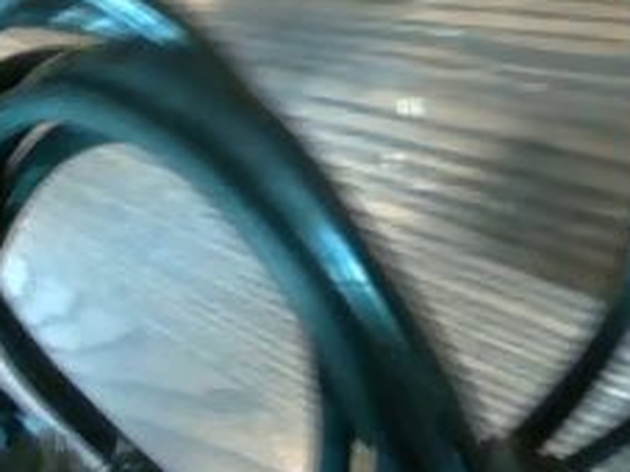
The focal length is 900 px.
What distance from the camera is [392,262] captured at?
0.495 ft

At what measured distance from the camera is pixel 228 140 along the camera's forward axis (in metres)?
0.090

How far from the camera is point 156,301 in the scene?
226 millimetres

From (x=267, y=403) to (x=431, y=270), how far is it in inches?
2.91

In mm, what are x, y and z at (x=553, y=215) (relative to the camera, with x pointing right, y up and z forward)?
(32, 3, 121)

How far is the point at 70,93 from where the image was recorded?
9.9cm

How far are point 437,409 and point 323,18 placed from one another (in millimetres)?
71

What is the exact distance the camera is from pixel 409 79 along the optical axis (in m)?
0.130

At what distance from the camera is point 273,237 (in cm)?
9.0

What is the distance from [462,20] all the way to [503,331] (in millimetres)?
48

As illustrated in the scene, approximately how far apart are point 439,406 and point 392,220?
6.0cm

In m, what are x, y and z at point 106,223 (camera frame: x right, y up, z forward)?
(-0.053, 0.004, 0.230)

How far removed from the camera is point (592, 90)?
108 mm

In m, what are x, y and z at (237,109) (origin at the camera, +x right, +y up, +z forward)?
(-0.008, 0.013, 0.091)

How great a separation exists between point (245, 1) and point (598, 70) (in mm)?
66

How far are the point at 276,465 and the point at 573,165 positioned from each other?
0.123 meters

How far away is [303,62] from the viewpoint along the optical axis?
146 mm

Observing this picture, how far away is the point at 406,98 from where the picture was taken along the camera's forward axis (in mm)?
132
